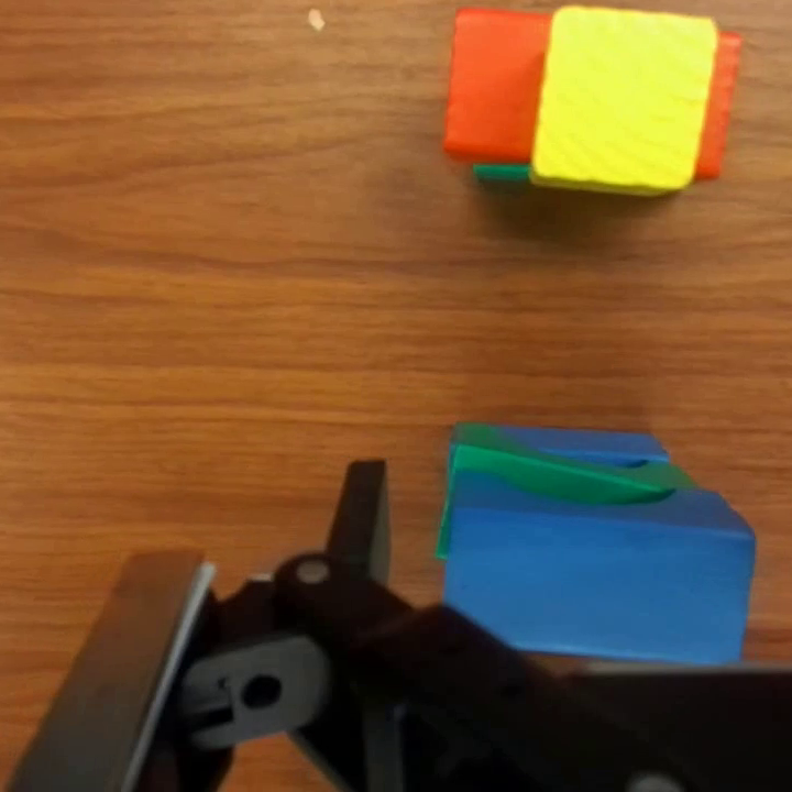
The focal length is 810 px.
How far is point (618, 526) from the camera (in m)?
0.152
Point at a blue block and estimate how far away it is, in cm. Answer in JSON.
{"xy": [602, 581], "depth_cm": 15.3}
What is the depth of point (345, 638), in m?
0.097
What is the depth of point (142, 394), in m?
0.249
